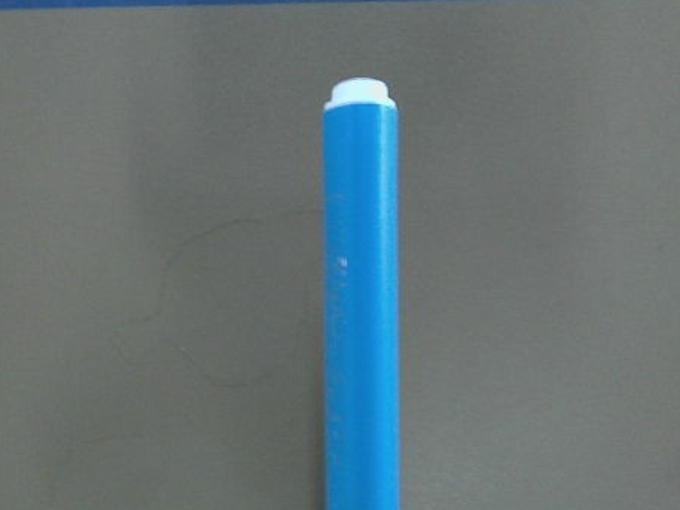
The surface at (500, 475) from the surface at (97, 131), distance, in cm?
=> ~22.1 centimetres
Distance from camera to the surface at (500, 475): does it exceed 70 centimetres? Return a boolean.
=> false
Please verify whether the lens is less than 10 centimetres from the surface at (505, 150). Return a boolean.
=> false
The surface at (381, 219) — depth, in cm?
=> ~13.2 centimetres
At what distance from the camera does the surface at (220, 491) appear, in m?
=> ~0.290 metres
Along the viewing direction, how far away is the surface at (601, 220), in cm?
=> ~28.6 centimetres
